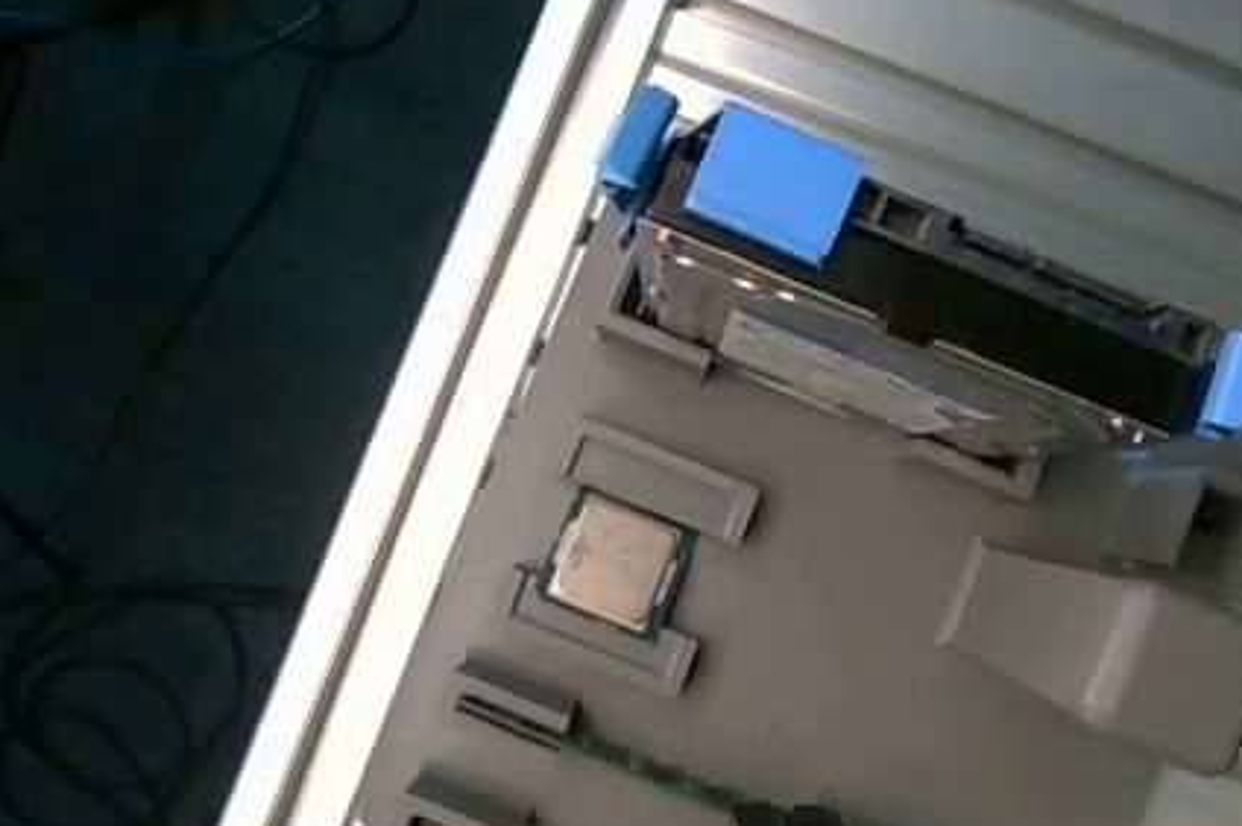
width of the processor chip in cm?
3.6 centimeters wide.
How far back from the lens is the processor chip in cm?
That's 33.6 centimeters.
